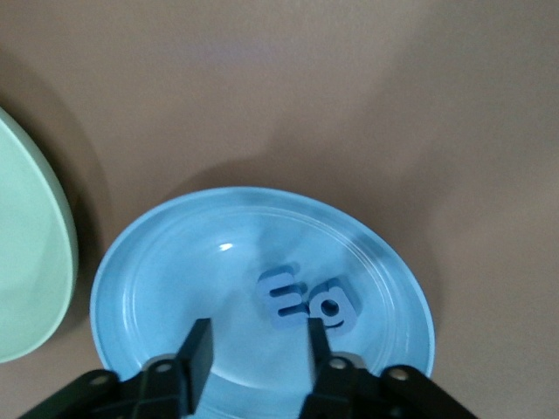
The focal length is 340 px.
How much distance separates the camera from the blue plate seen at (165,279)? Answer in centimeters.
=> 20
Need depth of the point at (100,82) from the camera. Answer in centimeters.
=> 18
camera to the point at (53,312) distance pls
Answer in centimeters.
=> 20
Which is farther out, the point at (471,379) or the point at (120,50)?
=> point at (471,379)
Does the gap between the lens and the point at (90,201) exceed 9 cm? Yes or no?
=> Yes.
